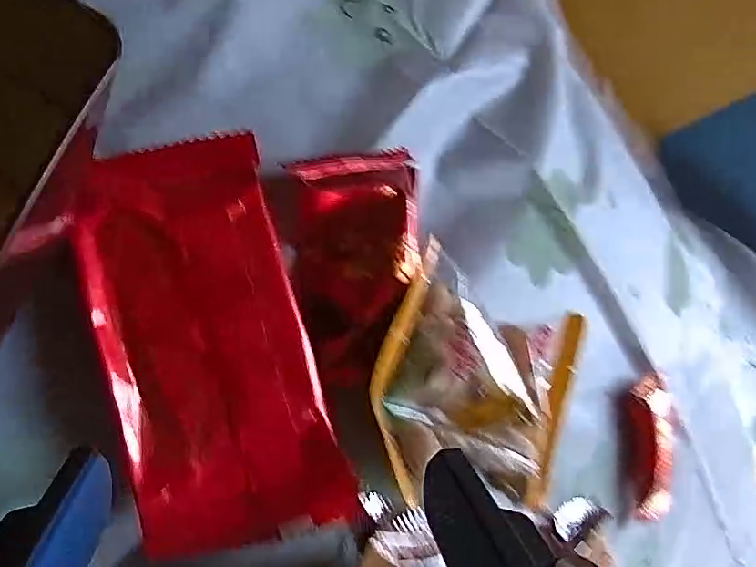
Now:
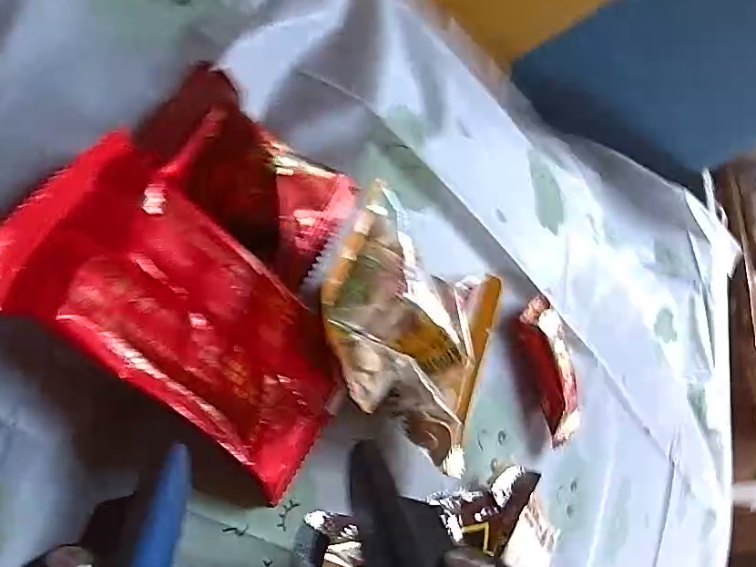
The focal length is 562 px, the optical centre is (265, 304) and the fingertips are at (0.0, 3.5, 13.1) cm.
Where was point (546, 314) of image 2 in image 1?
[656, 392]
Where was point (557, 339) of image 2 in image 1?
[662, 419]
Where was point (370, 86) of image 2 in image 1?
[536, 146]
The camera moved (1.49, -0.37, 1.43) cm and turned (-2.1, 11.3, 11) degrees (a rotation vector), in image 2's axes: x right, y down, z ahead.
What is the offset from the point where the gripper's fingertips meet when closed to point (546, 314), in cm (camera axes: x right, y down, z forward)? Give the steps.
Match in image 1: (656, 392)
Lens distortion: too large to triangulate
Depth by eye: about 26.5 cm
Right of the camera: about 14.5 cm
Down from the camera: about 0.5 cm
Offset = (right, down, depth) - fingertips = (14.5, 0.5, 26.5) - (0.0, 3.5, 13.1) = (14.5, -3.0, 13.4) cm
Is that point where the fingertips would close? no
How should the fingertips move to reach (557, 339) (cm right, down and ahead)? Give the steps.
Match in image 1: (662, 419)
Lens distortion: too large to triangulate
Depth by eye: about 26.2 cm
Right of the camera: about 15.1 cm
Down from the camera: about 1.8 cm
Offset = (right, down, depth) - fingertips = (15.1, 1.8, 26.2) - (0.0, 3.5, 13.1) = (15.1, -1.7, 13.1) cm
Is that point where the fingertips would close? no
